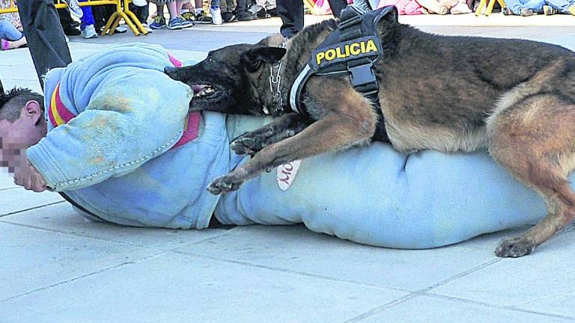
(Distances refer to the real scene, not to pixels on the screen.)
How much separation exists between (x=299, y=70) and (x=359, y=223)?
2.48 feet

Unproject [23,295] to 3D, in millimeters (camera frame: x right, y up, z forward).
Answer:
(-933, -475, 3023)

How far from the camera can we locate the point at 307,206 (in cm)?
346

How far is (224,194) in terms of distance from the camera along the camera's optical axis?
363 centimetres

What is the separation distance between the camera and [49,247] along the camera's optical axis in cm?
360

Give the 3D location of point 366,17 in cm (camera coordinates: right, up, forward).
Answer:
(33, 60, 356)

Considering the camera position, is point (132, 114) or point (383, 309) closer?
point (383, 309)

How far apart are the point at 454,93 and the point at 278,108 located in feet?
2.61

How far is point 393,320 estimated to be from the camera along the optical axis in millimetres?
2627

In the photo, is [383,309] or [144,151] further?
[144,151]

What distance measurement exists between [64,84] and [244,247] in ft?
3.48

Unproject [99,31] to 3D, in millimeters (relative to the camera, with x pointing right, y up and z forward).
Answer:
(-3056, 2120, 13883)

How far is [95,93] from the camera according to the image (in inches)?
139

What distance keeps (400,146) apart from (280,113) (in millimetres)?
583

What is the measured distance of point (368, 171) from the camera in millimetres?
3443

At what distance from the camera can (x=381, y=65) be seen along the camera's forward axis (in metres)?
3.56

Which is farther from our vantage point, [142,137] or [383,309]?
[142,137]

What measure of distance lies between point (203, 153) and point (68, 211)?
1.01 m

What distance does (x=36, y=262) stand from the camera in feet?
11.1

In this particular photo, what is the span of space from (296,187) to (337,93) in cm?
42

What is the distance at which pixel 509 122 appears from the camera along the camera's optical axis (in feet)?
10.7
